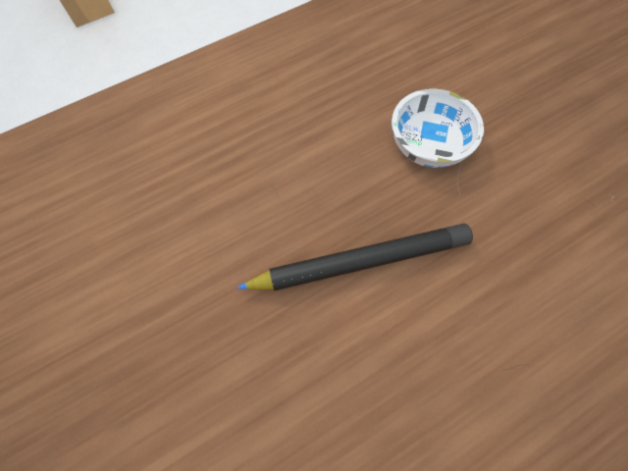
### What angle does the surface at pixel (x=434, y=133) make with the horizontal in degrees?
About 0°.

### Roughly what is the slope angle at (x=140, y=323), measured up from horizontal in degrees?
About 0°.

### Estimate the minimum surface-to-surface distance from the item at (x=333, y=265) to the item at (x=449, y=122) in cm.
About 4.2 cm.

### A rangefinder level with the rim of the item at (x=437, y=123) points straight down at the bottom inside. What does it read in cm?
About 1.5 cm.

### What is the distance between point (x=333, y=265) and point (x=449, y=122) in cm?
About 14.7 cm.

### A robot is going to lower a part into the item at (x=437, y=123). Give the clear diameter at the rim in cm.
About 5.6 cm.

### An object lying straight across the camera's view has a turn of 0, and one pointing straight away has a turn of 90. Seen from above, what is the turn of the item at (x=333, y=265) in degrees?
About 14°.

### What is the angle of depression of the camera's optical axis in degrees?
About 66°.

